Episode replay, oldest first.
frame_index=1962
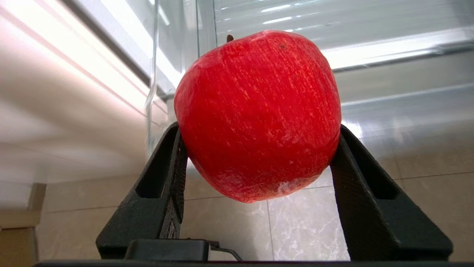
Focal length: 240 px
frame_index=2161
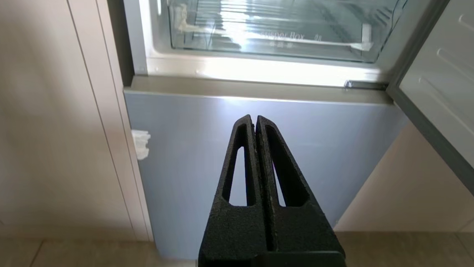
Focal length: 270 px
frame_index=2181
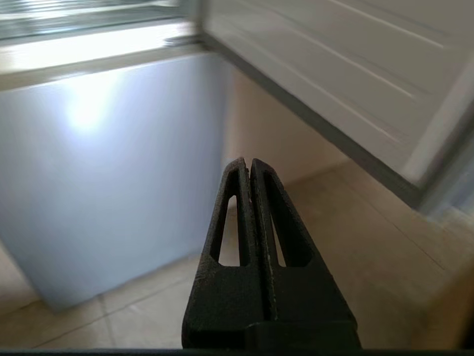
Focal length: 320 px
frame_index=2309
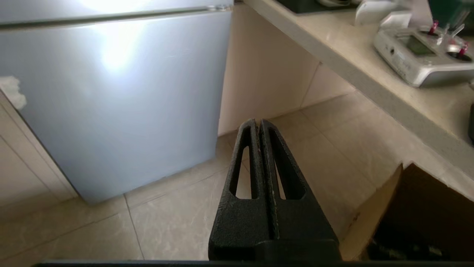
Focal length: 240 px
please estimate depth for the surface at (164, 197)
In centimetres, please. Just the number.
113.0

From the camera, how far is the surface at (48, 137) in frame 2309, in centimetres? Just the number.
70.1

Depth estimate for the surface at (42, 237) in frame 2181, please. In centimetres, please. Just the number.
77.2

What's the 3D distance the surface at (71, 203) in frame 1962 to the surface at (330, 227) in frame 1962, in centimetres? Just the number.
132.3

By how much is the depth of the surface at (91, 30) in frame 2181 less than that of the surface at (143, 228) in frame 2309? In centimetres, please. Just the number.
40.2

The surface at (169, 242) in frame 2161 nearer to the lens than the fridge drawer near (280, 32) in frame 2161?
No

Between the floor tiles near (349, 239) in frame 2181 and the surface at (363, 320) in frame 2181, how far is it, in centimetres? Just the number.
36.2

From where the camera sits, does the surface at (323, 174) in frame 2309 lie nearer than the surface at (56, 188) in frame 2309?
No

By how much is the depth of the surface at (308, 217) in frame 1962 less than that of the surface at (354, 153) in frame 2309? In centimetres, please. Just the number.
46.7

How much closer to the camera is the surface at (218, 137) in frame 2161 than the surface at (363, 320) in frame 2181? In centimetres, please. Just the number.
51.7

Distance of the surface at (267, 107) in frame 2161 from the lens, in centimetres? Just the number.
56.6

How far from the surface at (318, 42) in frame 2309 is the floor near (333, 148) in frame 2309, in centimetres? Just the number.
111.0

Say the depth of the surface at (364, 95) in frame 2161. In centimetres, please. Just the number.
60.3

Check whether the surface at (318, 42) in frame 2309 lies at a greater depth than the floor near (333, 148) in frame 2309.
No

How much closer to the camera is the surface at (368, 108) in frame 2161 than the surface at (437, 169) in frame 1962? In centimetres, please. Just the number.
46.2

